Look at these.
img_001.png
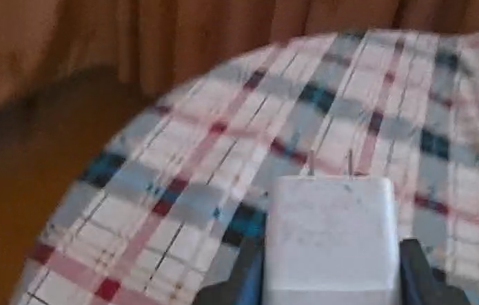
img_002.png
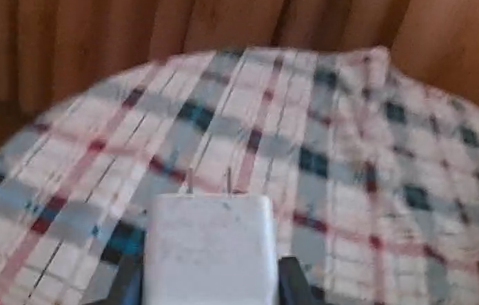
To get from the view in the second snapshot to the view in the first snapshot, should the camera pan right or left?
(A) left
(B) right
A
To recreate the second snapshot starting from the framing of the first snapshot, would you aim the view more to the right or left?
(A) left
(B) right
B
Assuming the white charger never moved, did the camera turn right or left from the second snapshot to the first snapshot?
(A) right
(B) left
B
